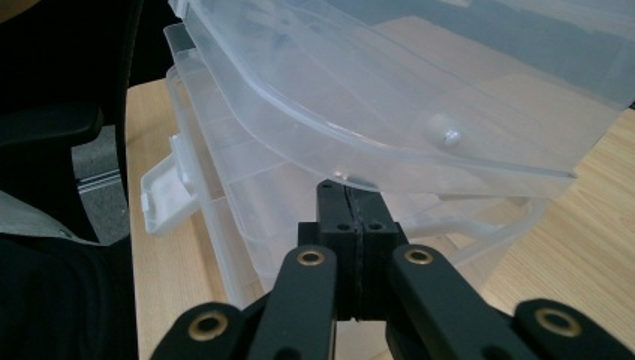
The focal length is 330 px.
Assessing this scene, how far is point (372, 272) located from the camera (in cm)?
8.0

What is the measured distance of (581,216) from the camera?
29.7cm

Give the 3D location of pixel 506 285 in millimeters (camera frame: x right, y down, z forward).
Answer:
(149, 83, 253)

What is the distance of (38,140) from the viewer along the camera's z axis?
37.9 centimetres

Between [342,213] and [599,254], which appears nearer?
[342,213]

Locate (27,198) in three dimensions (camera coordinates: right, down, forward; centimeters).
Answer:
(-36.7, 2.4, 41.0)

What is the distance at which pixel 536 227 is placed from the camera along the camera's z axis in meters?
0.291

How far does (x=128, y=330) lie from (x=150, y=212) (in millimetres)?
110

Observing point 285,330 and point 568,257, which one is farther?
point 568,257

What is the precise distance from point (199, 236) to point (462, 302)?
11.33 inches

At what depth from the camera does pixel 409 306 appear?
0.201 ft

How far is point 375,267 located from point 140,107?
51.0 centimetres

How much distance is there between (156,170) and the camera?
10.63 inches

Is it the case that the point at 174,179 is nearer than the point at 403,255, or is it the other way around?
the point at 403,255

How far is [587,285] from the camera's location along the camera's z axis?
0.249 m

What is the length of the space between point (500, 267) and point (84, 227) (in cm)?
54.5

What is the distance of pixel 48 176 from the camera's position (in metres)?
0.414
